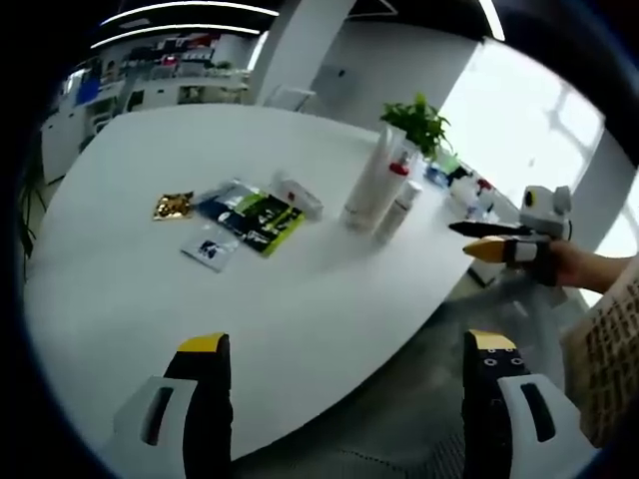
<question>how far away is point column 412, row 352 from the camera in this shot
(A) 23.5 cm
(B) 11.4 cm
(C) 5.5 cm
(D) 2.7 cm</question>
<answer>A</answer>
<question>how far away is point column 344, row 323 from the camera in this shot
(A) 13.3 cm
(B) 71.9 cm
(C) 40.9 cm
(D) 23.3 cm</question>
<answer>D</answer>
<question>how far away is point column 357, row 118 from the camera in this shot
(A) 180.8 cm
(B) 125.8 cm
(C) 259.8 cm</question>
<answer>C</answer>
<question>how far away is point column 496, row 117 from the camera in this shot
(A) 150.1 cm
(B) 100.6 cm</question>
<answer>A</answer>
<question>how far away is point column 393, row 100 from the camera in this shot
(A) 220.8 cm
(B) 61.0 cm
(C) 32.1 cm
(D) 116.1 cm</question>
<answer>A</answer>
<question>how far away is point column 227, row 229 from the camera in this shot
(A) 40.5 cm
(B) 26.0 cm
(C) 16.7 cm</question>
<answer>B</answer>
